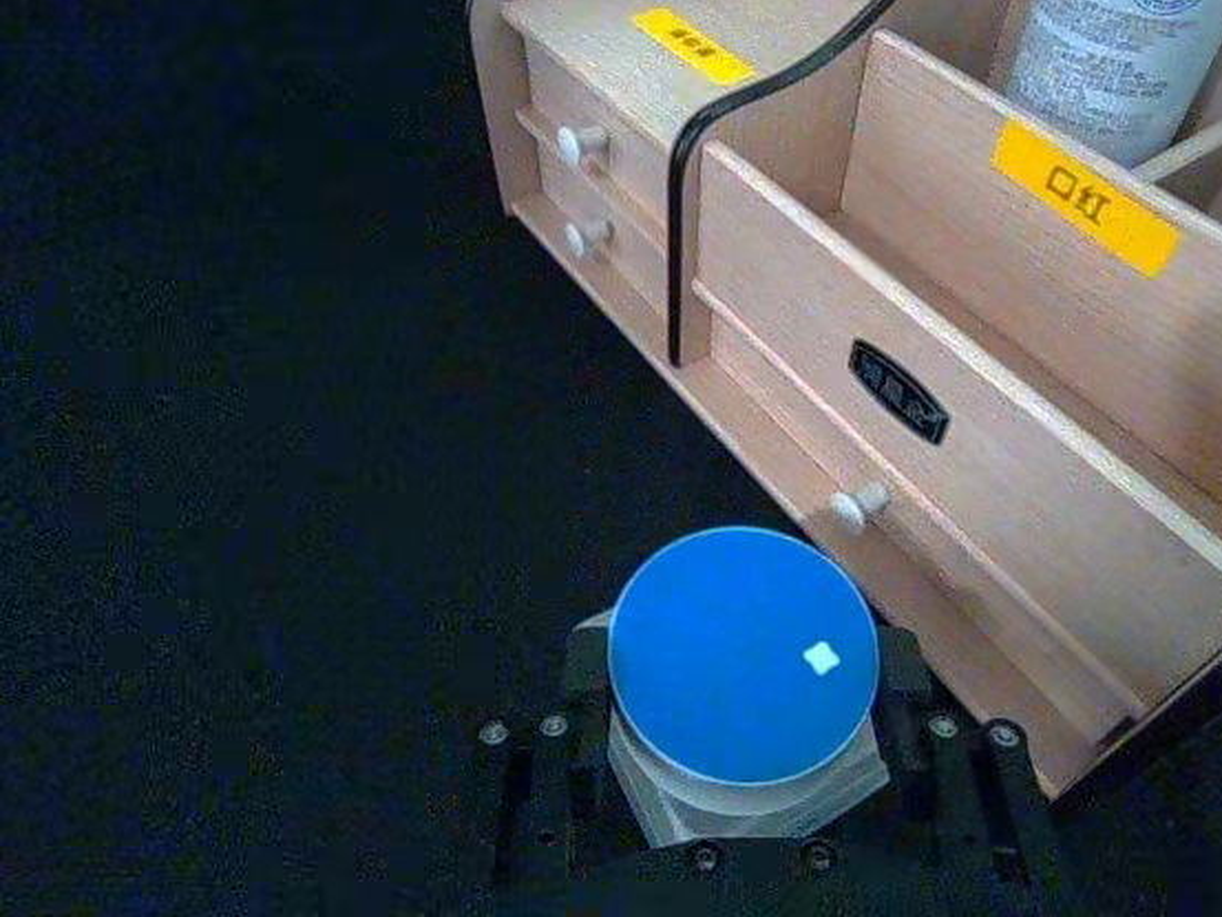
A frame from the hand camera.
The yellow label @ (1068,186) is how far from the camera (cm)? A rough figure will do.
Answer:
20 cm.
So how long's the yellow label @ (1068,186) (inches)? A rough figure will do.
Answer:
I make the yellow label @ (1068,186) about 2 in.
